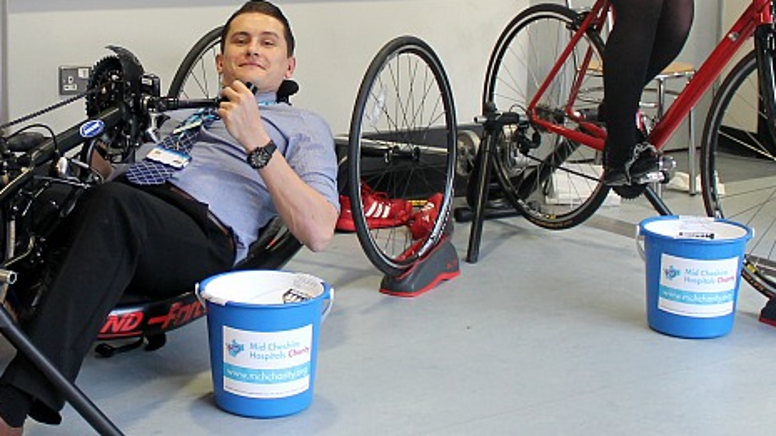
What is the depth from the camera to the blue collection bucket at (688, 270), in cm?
294.7
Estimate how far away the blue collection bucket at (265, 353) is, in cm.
243.0
